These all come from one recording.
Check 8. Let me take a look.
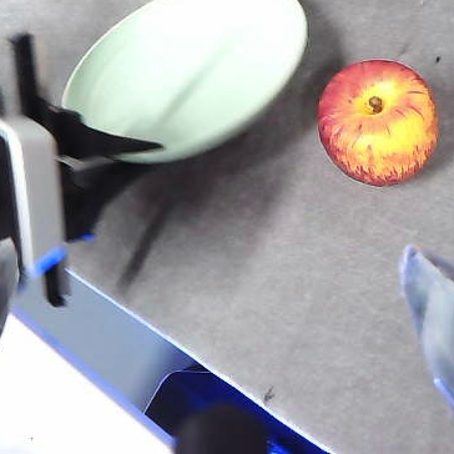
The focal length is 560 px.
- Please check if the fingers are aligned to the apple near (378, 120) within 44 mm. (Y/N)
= N.
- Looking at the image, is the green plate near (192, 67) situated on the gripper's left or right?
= left
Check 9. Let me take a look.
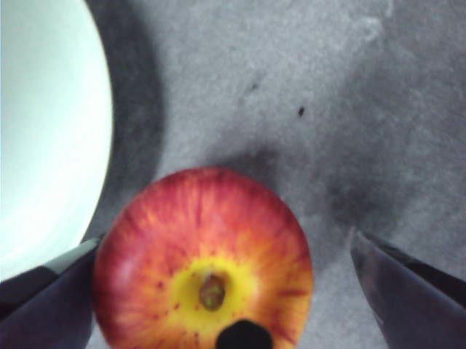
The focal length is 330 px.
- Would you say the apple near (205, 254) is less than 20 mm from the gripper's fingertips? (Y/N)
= N.
